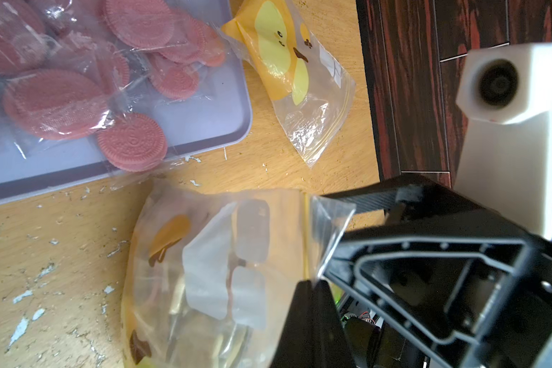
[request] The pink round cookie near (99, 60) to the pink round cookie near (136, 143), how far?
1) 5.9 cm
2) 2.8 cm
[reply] 1)
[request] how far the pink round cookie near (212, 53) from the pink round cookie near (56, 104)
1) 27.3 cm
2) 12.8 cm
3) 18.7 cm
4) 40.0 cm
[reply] 2)
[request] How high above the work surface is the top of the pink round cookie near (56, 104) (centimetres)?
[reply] 2.5 cm
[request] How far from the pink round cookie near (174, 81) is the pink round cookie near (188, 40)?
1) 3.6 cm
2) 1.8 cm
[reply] 1)
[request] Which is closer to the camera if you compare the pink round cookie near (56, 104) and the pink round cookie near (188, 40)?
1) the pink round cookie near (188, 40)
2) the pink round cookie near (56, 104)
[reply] 2)
